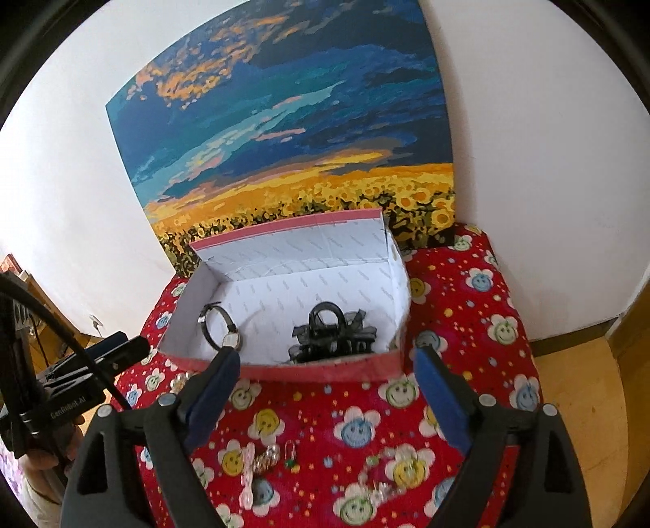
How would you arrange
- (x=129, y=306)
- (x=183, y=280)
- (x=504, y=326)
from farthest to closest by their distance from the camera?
(x=129, y=306), (x=183, y=280), (x=504, y=326)

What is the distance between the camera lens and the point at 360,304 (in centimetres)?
28.2

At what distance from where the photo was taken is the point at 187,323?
12.13 inches

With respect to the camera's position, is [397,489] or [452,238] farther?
[452,238]

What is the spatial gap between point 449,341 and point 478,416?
174 mm

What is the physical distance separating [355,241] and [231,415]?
0.246 m

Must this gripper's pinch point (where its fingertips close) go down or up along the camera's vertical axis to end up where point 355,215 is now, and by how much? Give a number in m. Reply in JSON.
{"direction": "up", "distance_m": 0.110}

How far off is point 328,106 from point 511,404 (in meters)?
0.353

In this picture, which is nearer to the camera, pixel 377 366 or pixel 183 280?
pixel 377 366

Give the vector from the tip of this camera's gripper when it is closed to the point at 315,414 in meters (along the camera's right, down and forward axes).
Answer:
(-0.011, 0.086, 0.078)

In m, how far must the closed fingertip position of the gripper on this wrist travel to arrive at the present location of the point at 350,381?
0.111

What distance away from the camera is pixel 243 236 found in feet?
1.024

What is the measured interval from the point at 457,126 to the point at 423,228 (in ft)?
0.504

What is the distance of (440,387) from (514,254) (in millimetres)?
417

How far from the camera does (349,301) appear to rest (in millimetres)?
289

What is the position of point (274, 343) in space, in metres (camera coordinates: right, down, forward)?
(-0.059, 0.071, 0.274)

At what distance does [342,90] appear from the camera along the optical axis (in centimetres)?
21.5

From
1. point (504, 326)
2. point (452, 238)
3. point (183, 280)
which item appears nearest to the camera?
point (504, 326)

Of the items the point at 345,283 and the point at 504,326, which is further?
the point at 345,283

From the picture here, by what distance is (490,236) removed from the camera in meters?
0.346

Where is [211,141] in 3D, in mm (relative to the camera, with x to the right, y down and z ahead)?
(-153, -186, 269)

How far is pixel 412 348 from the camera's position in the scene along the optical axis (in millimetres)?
229

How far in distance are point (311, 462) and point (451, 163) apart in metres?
0.347

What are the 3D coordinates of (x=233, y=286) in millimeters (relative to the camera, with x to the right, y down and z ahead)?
(-144, 8, 370)

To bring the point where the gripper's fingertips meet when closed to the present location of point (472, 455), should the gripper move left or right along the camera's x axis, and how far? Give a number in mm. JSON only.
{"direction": "right", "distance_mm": 39}

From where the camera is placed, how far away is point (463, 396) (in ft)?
0.236

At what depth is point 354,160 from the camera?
26.8 cm
